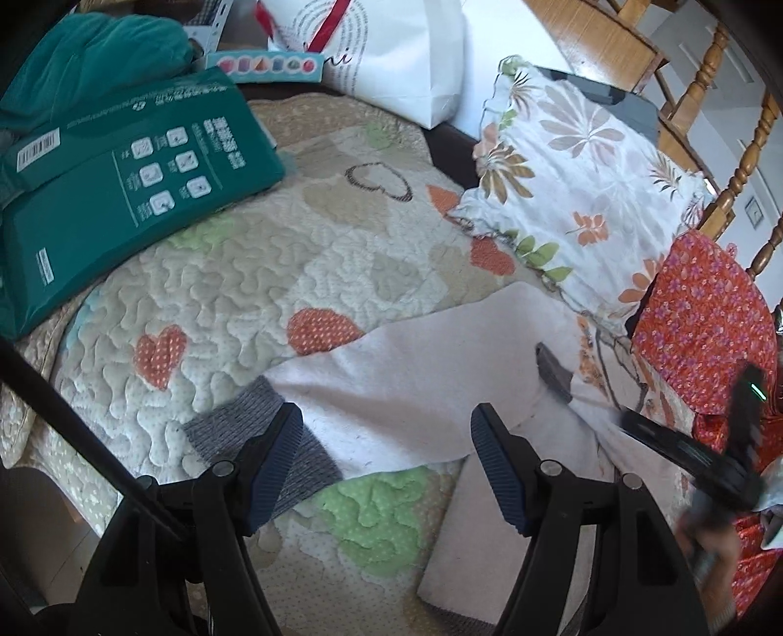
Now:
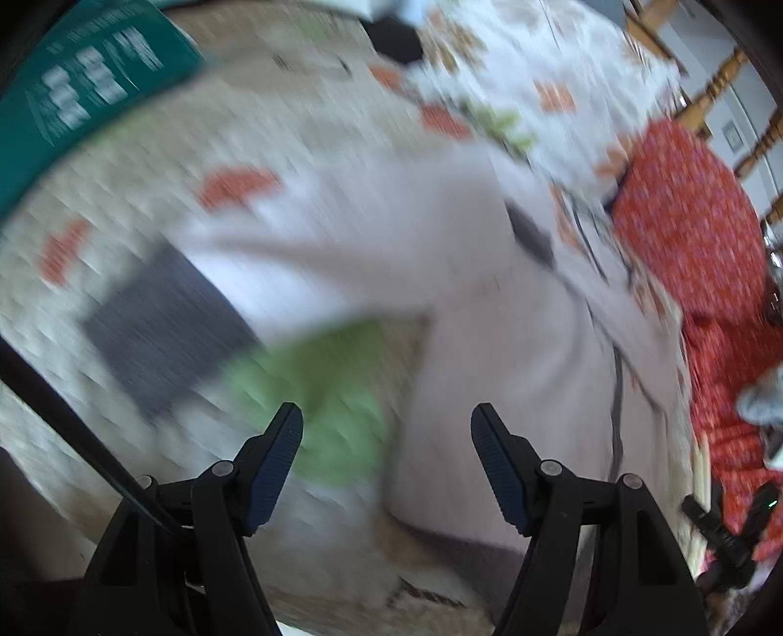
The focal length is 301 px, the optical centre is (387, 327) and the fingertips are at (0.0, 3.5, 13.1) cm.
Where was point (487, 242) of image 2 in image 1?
[515, 388]
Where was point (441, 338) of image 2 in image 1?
[473, 475]
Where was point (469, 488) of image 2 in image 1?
[476, 585]
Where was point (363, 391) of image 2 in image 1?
[410, 513]
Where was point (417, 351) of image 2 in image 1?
[453, 486]
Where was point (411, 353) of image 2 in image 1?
[449, 489]
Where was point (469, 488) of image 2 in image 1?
[476, 584]
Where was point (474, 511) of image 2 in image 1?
[477, 600]
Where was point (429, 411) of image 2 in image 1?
[455, 529]
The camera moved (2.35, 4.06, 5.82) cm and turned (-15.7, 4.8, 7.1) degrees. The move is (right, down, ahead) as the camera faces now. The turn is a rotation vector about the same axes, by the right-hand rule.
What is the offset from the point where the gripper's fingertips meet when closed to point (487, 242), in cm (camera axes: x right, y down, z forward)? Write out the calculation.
Same point in image 1: (515, 388)
Lens distortion: too large to triangulate
Estimated depth ≈ 25.3 cm
Right of the camera ≈ 9.0 cm
Down from the camera ≈ -7.6 cm
Offset = (right, down, depth) - fingertips = (9.0, -7.6, 25.3) - (0.0, 3.5, 13.1) = (9.0, -11.1, 12.2) cm
Between the fingers? no
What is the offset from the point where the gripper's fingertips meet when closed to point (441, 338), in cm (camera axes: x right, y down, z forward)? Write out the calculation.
Same point in image 1: (473, 475)
Lens distortion: too large to triangulate
Estimated depth ≈ 17.8 cm
Right of the camera = (x - centre x) × depth / focal length = (441 - 387) × 17.8 / 301 = 3.2 cm
Down from the camera = (y - centre y) × depth / focal length = (338 - 327) × 17.8 / 301 = 0.7 cm
Offset = (right, down, depth) - fingertips = (3.2, 0.7, 17.8) - (0.0, 3.5, 13.1) = (3.2, -2.8, 4.7) cm
Between the fingers? no
